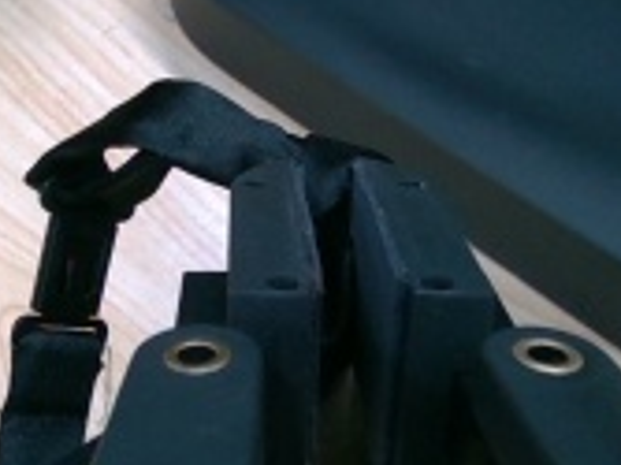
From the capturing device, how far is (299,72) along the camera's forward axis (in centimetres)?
22.8

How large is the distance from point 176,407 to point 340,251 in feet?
0.152

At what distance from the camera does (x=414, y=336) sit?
7.9 cm

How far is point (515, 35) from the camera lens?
0.888 ft

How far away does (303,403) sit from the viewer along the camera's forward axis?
3.15 inches

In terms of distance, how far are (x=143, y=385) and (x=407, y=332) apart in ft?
0.087

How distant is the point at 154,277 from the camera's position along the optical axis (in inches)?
8.38

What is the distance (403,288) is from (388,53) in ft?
0.641

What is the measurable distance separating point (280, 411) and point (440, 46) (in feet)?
0.683

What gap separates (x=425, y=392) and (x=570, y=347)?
0.048 feet

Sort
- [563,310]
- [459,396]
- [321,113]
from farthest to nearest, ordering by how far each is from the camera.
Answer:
1. [321,113]
2. [563,310]
3. [459,396]

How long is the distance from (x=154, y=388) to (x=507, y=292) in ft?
0.519

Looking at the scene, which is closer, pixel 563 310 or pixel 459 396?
pixel 459 396

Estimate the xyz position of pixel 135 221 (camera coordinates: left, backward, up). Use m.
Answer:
(0.049, -0.224, 0.003)

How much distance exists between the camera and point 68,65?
0.263 m

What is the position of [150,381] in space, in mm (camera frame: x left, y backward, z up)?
(14, -68, -13)

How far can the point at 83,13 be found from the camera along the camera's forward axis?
0.919ft

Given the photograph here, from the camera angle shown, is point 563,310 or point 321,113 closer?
point 563,310

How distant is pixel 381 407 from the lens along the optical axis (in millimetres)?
85

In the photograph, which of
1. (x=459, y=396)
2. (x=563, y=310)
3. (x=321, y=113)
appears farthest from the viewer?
(x=321, y=113)

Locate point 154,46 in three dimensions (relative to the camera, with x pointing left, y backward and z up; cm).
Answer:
(5.3, -26.9, 6.3)

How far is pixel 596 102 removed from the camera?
0.826 ft
